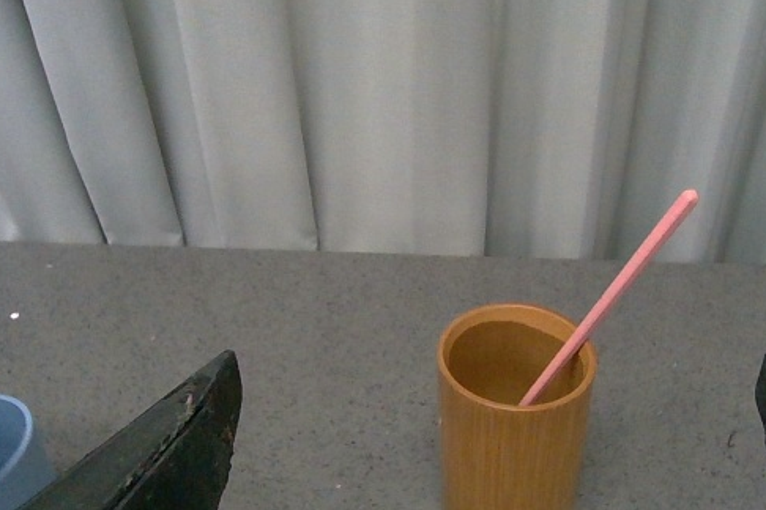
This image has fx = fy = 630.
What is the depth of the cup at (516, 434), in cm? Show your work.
Physical size ≈ 7.4 cm
Endpoints: (440, 434), (583, 434)
Size in pixels = 583 - 440 = 143 px
Depth = focal length * physical size / size in pixels = 630 * 7.4 / 143 = 32.6 cm
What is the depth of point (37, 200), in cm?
63.4
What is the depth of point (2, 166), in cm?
61.4
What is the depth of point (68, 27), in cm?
52.1
